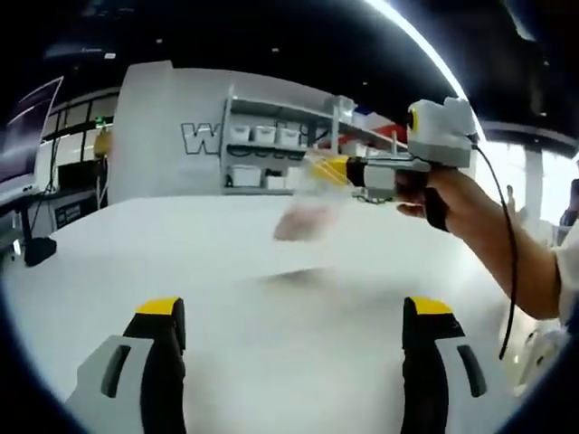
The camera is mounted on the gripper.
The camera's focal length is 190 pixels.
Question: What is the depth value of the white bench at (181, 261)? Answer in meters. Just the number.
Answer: 0.243

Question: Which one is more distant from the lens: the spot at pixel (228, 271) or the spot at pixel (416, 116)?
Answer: spot at pixel (228, 271)

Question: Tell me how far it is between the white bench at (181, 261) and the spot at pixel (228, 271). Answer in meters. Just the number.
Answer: 0.079

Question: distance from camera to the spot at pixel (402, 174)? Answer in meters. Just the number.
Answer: 0.162

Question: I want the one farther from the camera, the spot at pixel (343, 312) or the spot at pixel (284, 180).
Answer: spot at pixel (284, 180)

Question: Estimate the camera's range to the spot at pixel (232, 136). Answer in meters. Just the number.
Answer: 2.100

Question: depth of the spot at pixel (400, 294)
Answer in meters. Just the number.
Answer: 0.196

